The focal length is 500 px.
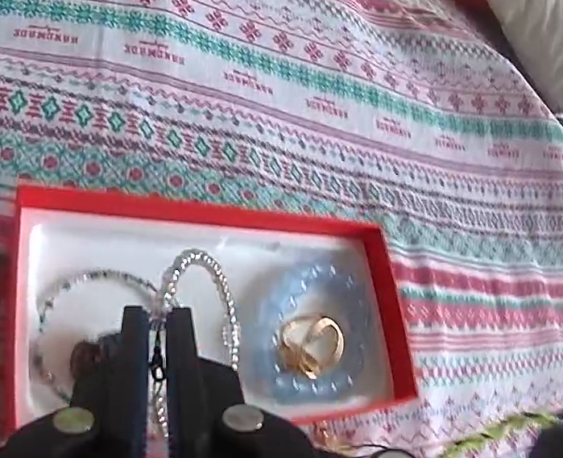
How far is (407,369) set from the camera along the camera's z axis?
23.4 cm

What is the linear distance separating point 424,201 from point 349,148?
81mm

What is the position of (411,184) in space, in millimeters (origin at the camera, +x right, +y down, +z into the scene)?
(110, -35, 406)

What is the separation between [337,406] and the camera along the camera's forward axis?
0.217m

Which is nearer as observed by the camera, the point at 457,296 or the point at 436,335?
the point at 436,335

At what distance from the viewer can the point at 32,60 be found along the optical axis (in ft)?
0.822

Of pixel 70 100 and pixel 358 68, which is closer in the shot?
pixel 70 100

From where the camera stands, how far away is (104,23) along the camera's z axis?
0.943 feet

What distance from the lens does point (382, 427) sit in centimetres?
27.2

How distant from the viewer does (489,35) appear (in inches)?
29.73

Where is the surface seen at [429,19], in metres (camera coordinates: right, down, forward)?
(0.172, -0.219, 0.493)

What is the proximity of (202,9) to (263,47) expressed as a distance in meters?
0.056

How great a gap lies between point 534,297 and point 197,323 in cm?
35.7

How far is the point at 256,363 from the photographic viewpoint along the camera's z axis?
207mm

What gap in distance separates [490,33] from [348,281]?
2.297 feet

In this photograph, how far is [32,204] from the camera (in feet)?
0.566

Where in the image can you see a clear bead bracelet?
(204, 268)

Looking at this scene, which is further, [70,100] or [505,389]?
[505,389]

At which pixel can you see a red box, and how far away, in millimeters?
[200,208], 207 millimeters
